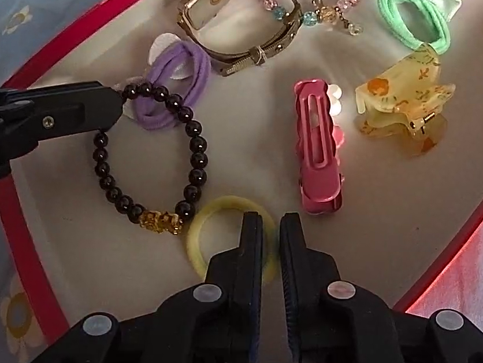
(1) camera to the pink clip near (x=320, y=139) distance pls
Solution: Roughly 5 inches
